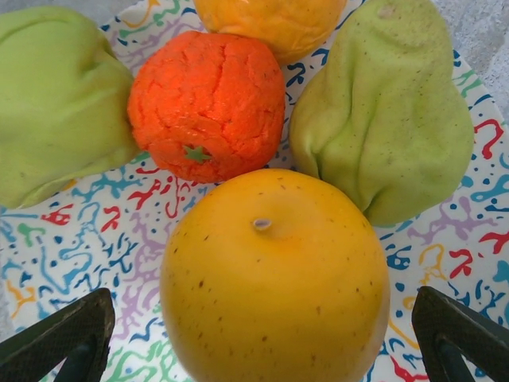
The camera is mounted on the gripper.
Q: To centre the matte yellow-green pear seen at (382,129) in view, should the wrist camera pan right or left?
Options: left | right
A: right
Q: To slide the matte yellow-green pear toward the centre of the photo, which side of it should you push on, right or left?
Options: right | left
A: right
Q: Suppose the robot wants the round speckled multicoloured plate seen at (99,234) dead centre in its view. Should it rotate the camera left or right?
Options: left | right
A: left
